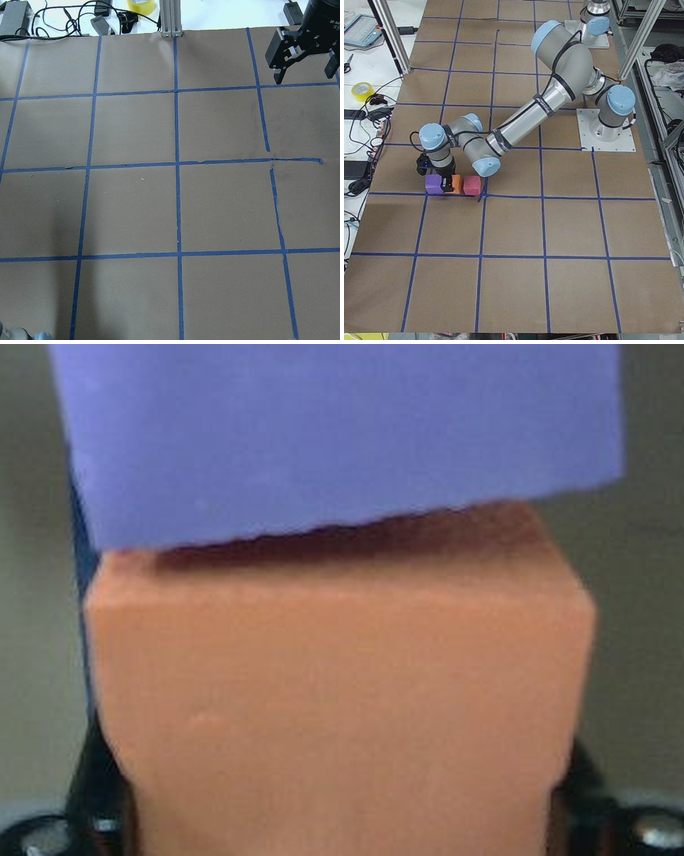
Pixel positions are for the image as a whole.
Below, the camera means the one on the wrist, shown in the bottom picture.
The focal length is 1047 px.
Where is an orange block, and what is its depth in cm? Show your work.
Pixel: (331, 710)
Opposite edges: (123, 766), (565, 766)
Size in pixels = 565 - 123 = 442 px
Real size ≈ 5.1 cm
Distance = focal length · real size / size in pixels = 1047 · 5.1 / 442 = 12.1 cm
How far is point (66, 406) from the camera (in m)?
0.10
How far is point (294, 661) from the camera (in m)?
0.12
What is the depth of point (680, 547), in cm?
16.6
